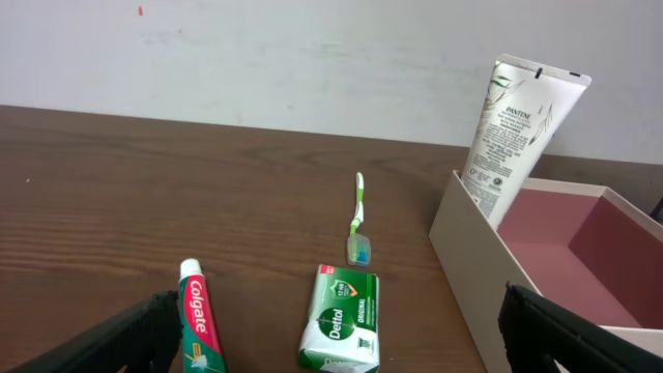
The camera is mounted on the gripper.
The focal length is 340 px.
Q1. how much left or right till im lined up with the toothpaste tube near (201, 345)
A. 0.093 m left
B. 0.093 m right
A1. A

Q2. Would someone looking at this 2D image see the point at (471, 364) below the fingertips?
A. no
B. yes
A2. B

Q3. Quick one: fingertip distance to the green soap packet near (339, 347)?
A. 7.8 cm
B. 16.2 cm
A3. B

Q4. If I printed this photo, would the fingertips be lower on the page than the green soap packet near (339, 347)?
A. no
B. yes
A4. A

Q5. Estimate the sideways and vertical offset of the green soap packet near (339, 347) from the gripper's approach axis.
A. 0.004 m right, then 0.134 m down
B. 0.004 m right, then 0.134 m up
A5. A

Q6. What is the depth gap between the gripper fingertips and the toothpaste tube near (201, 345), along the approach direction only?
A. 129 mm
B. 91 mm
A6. B

